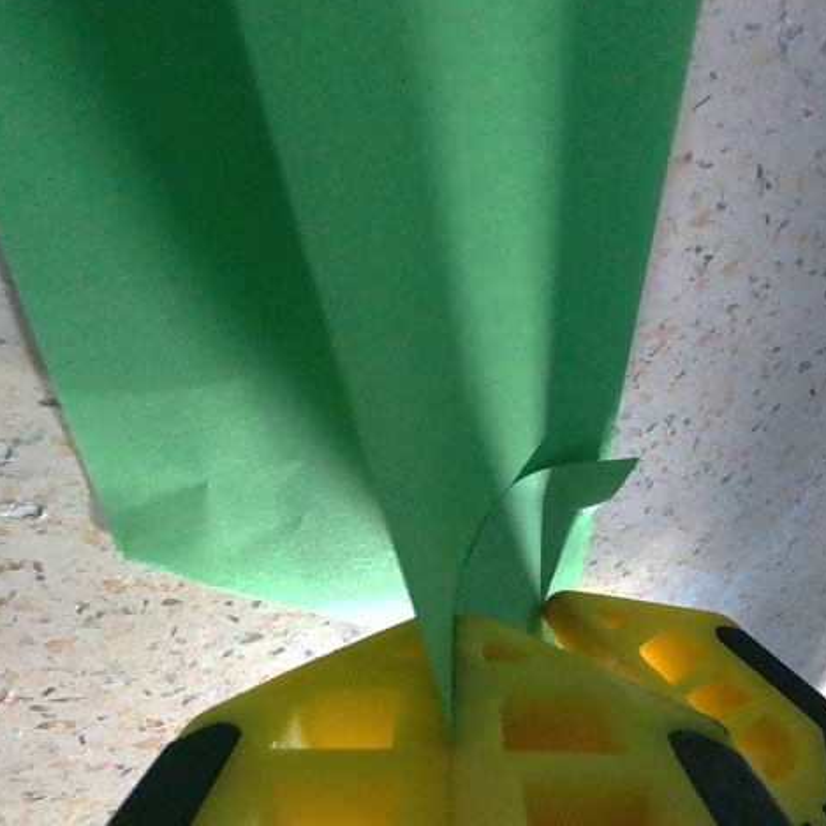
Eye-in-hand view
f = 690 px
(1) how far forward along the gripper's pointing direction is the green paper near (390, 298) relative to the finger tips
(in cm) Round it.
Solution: 3 centimeters forward.
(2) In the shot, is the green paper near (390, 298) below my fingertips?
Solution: No.
